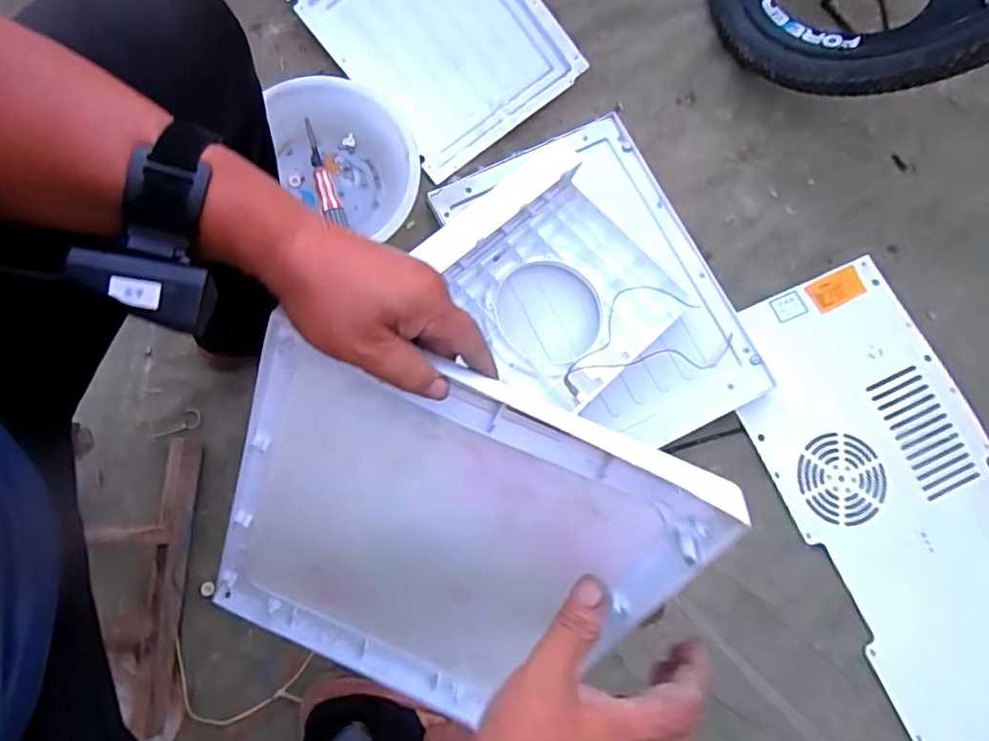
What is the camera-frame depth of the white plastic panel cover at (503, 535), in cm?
45.4
